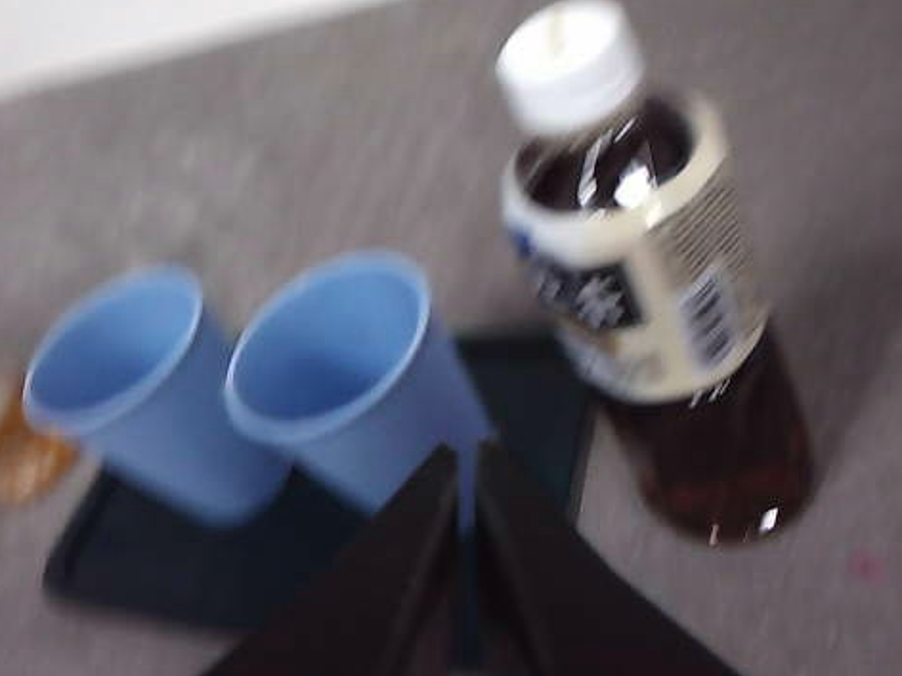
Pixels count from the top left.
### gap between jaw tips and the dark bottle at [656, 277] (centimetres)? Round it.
9 centimetres.

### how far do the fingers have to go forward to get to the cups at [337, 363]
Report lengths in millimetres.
216 millimetres.

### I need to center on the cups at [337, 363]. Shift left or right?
Left.

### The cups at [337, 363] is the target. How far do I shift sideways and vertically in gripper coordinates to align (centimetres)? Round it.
Left by 5 centimetres and down by 10 centimetres.

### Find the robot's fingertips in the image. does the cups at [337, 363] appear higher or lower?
Higher.

